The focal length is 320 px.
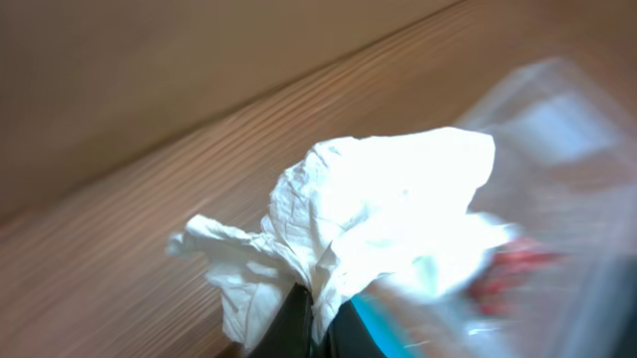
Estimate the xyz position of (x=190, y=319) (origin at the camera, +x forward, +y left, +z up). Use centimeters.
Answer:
(27.7, 11.0, -12.1)

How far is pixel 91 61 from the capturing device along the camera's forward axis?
8.07 inches

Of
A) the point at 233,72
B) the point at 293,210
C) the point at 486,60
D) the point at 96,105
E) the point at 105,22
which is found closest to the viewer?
the point at 293,210

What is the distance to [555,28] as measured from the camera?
62.5cm

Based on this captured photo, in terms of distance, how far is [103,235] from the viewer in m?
0.288

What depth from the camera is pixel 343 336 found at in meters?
0.061

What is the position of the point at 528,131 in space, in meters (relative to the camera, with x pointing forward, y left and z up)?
(0.455, -0.298, 0.068)

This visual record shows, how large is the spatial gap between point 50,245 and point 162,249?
3.52 inches

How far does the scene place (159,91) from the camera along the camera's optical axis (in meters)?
0.270

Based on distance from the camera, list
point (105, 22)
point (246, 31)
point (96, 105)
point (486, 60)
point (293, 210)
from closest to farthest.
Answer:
point (293, 210) < point (105, 22) < point (96, 105) < point (246, 31) < point (486, 60)

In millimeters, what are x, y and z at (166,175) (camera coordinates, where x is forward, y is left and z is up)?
(327, 153, 4)

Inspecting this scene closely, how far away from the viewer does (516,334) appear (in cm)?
29.0

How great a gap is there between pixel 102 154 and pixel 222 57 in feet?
0.448

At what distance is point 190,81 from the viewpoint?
28.6 cm

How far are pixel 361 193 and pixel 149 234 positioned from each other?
0.268 m

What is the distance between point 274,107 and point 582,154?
44.5 cm

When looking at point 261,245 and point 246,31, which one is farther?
point 246,31

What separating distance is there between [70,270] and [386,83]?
42.8 centimetres

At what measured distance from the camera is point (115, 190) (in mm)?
307

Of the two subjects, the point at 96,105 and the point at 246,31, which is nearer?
the point at 96,105

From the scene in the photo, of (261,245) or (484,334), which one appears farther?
(484,334)

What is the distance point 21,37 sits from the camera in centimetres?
16.8
